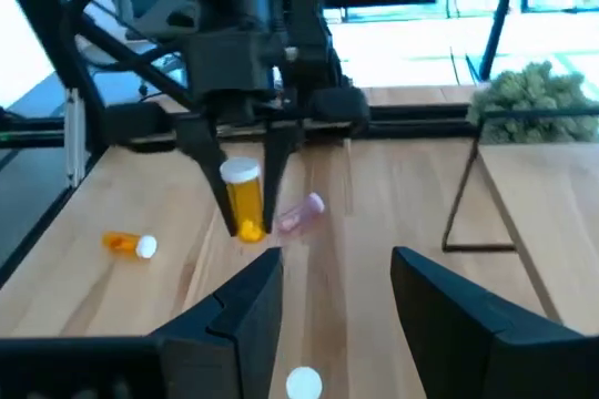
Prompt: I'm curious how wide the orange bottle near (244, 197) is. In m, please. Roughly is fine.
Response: 0.02 m

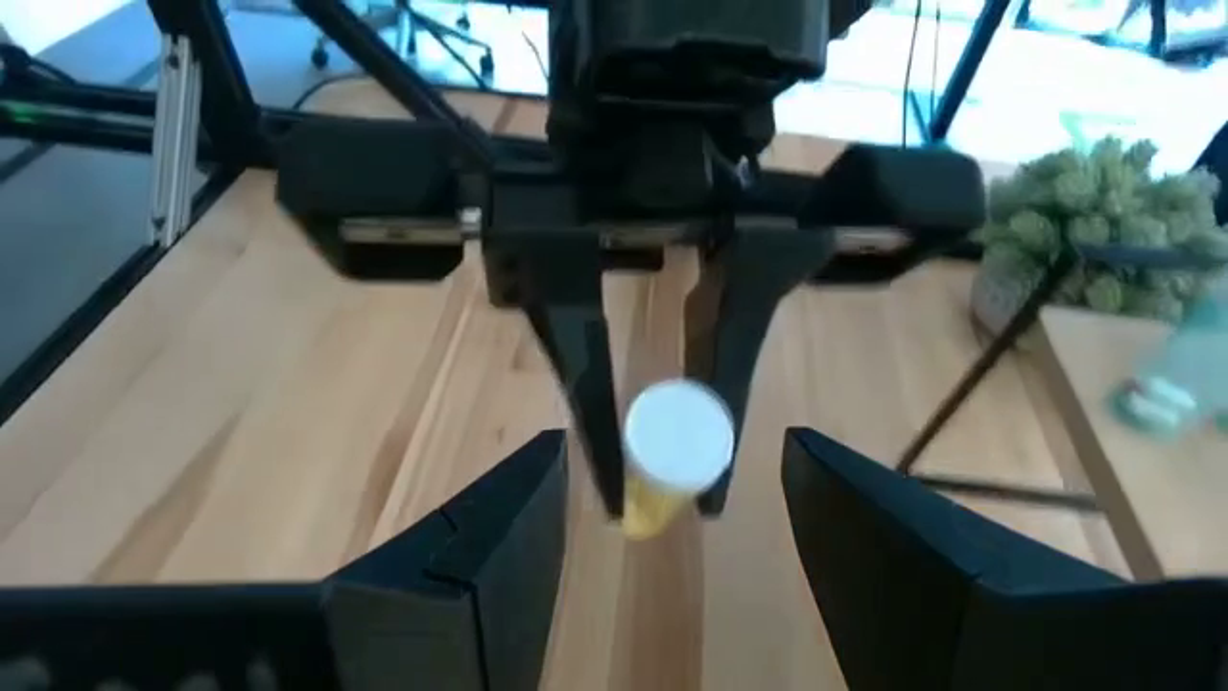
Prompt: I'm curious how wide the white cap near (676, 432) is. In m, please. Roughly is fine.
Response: 0.03 m

